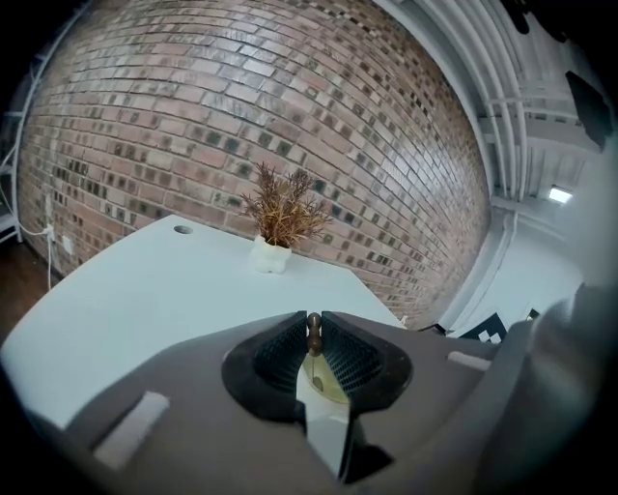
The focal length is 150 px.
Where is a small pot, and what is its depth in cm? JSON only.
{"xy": [266, 258], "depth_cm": 35.1}
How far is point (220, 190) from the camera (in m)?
0.426
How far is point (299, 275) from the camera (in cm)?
44.5
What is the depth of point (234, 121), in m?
0.354
